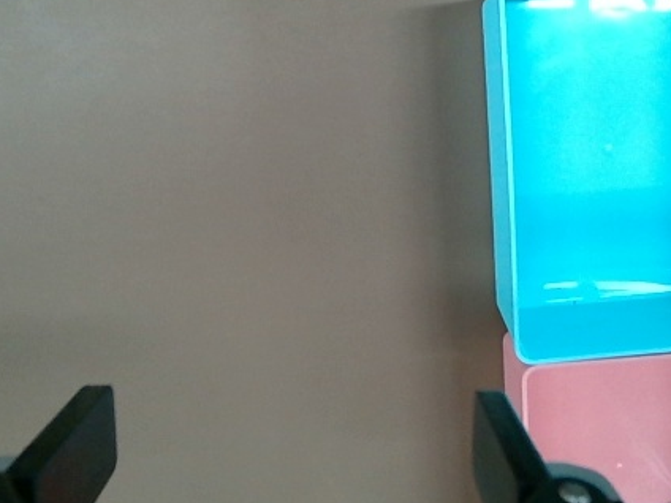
Distance, please: fingertips to the blue bin located at (502, 163). I need it in cm. Roughly is fine. Spell it out.
Answer: thirty-nine centimetres
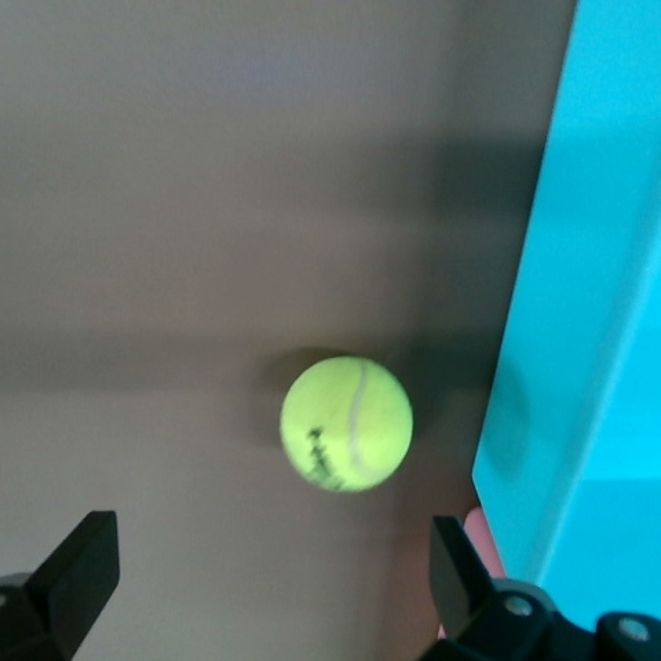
Distance, please: fingertips to the tennis ball. I need it in cm. Roughly is fine. Spell it out.
Answer: nine centimetres
